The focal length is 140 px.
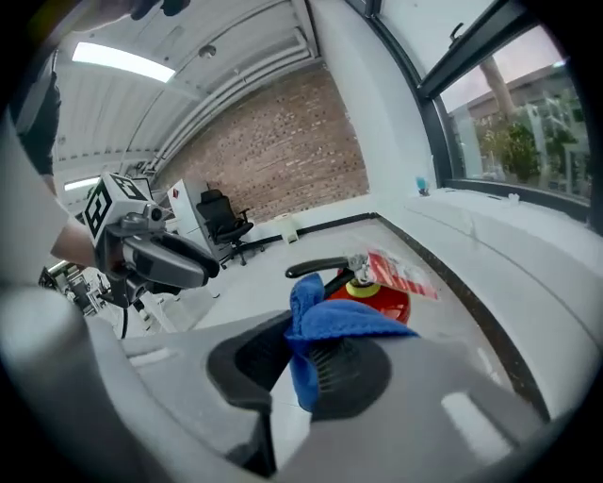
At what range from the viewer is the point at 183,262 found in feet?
0.38

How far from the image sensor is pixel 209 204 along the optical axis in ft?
6.15

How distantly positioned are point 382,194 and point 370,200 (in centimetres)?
57.0

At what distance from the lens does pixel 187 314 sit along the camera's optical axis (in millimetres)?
962

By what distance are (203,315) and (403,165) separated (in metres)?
1.82

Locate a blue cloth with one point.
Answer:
[333, 321]

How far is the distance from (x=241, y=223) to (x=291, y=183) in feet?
3.14

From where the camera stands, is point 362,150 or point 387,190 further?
point 362,150

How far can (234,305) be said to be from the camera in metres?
0.97

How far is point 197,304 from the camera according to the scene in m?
1.10

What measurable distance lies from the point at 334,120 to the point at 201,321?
2684 millimetres

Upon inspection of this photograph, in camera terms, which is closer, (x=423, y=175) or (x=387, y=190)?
(x=423, y=175)

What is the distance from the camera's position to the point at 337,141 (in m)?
1.71

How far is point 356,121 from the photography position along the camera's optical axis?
133.5 cm

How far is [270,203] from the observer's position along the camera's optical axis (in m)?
2.25

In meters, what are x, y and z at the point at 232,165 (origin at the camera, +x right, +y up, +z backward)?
(-1.222, 1.283, -2.119)

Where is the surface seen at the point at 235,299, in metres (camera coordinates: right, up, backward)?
(-0.557, -0.480, -1.042)

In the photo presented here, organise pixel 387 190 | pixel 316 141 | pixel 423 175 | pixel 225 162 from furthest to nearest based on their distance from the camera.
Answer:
pixel 225 162, pixel 316 141, pixel 387 190, pixel 423 175
